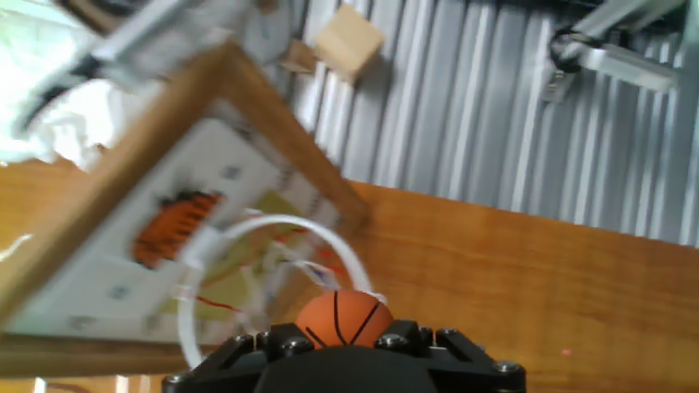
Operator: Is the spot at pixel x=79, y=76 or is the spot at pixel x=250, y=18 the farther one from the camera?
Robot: spot at pixel x=250, y=18
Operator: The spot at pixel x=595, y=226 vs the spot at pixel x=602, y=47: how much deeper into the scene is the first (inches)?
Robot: 7.0
